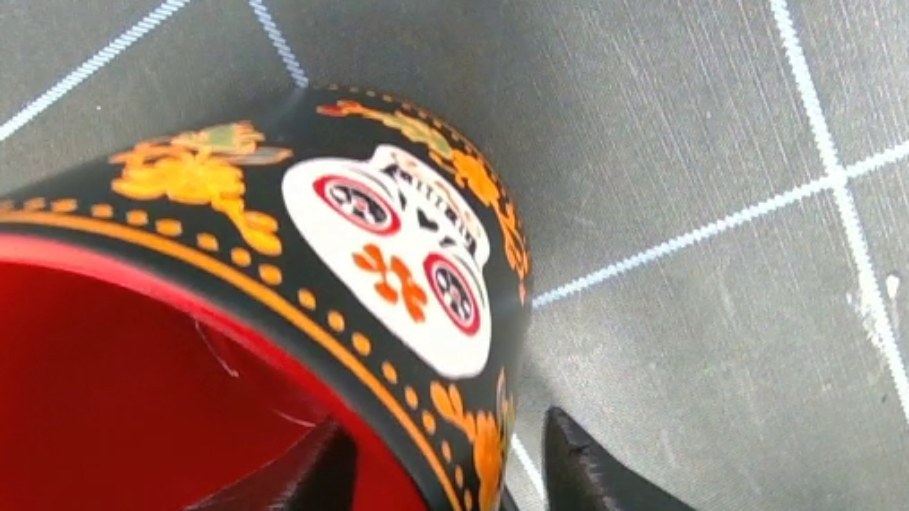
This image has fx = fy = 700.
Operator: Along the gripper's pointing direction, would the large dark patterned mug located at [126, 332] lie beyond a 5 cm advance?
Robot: No.
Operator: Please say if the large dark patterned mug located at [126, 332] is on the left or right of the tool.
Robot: Left.
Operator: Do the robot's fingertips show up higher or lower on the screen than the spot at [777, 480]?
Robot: Higher.
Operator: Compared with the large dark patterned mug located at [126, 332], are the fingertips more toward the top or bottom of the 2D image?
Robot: Bottom.
